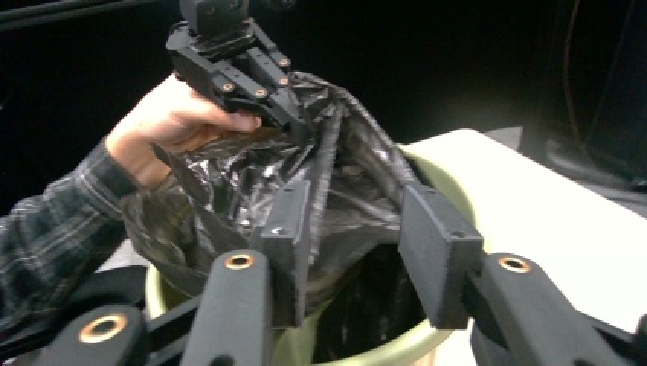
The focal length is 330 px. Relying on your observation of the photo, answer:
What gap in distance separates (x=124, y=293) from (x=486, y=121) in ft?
5.057

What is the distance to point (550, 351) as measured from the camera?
0.047 m

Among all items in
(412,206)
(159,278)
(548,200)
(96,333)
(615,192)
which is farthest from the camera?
(615,192)

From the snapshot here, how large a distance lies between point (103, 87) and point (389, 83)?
986 millimetres

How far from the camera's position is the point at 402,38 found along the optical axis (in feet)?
3.979

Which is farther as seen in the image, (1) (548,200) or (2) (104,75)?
(2) (104,75)

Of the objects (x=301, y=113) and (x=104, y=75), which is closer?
(x=301, y=113)

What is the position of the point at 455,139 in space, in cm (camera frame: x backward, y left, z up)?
(-66.8, -26.9, 9.1)

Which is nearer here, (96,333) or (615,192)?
(96,333)

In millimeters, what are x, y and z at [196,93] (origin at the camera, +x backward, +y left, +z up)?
(-253, 97, 69)

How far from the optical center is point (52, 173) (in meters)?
1.117

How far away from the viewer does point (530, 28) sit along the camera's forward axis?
4.461ft

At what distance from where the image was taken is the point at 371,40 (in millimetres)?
1180

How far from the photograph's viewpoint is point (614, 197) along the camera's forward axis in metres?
1.399

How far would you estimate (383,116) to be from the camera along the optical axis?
1334mm

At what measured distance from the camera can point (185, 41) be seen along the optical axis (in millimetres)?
238

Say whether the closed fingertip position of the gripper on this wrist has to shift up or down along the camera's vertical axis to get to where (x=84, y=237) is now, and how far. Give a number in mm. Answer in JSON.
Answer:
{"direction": "down", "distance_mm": 47}

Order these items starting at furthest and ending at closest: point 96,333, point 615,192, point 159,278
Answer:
point 615,192 > point 159,278 > point 96,333

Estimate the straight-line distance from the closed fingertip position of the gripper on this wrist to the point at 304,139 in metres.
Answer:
0.109

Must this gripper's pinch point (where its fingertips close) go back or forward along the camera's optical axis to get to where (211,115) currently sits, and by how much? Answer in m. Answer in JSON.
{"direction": "forward", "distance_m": 0.134}

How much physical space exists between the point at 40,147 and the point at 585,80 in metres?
2.024

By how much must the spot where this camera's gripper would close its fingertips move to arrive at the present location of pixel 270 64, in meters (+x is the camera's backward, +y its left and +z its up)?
(-0.133, 0.047, 0.097)

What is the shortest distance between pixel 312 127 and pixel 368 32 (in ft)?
3.578

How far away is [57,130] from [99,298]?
88.1 cm

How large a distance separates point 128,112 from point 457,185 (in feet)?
3.792

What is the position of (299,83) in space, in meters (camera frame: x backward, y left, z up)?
(-0.237, 0.016, 0.073)

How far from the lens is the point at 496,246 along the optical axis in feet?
1.392
